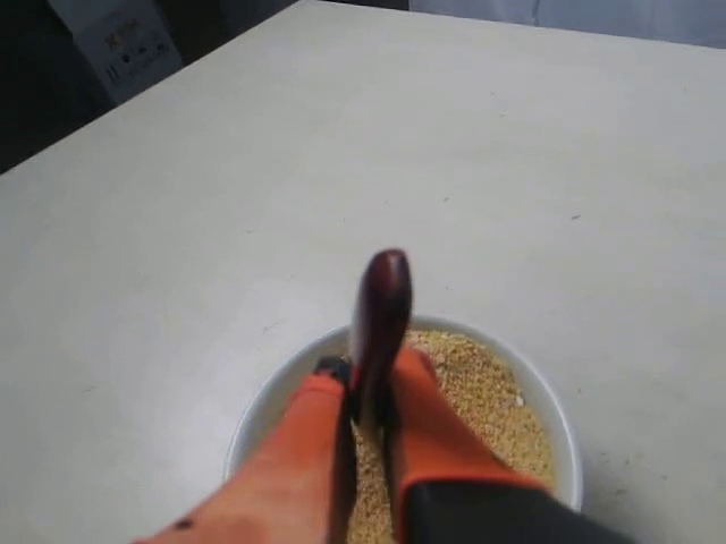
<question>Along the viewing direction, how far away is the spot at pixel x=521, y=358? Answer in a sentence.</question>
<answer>In camera coordinates, the spot at pixel x=521, y=358 has a depth of 22.3 centimetres.</answer>
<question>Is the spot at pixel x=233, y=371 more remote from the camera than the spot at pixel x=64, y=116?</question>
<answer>nope</answer>
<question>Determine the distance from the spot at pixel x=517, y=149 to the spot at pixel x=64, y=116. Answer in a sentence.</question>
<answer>A straight line from the spot at pixel x=517, y=149 to the spot at pixel x=64, y=116 would be 146.3 centimetres long.</answer>
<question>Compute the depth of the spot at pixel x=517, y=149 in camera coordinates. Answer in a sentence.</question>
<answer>From the viewpoint of this photo, the spot at pixel x=517, y=149 is 41.6 centimetres away.</answer>
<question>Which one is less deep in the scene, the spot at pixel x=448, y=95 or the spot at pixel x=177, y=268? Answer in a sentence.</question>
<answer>Of the spot at pixel x=448, y=95 and the spot at pixel x=177, y=268, the camera is closer to the spot at pixel x=177, y=268.</answer>
